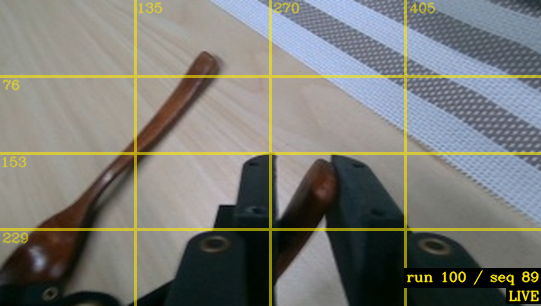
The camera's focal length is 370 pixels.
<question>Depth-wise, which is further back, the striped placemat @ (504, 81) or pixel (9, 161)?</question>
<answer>pixel (9, 161)</answer>
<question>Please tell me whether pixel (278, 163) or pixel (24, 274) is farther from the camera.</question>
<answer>pixel (24, 274)</answer>
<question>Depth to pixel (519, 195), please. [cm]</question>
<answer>12.2</answer>
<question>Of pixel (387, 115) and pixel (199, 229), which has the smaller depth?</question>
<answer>pixel (387, 115)</answer>
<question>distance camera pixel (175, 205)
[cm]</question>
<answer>18.7</answer>
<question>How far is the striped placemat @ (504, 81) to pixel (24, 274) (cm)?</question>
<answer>24.9</answer>
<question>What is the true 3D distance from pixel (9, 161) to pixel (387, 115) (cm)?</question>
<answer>27.0</answer>
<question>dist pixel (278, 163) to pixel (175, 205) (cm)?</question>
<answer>5.9</answer>
